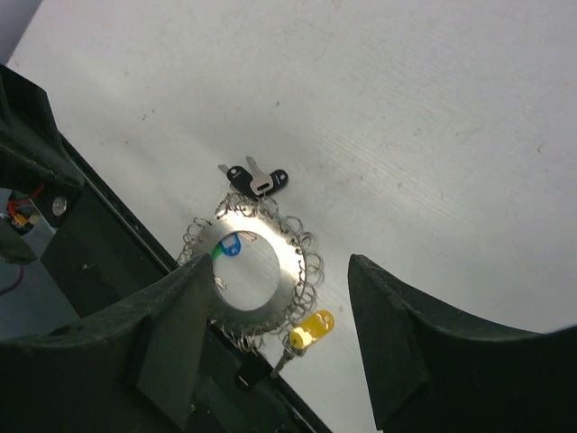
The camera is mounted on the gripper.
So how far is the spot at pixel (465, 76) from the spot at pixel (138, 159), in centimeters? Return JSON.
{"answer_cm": 39.9}

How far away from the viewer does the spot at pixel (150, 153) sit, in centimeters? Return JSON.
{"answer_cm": 47.0}

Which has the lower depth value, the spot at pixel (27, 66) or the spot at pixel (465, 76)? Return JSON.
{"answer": "spot at pixel (465, 76)"}

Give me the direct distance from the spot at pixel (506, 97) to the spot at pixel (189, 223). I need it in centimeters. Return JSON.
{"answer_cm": 35.2}

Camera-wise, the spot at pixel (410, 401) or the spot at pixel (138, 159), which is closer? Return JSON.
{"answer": "spot at pixel (410, 401)"}

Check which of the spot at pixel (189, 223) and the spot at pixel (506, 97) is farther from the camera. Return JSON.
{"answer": "spot at pixel (189, 223)"}

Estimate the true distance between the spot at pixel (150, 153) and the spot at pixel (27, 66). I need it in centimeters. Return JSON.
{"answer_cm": 35.7}

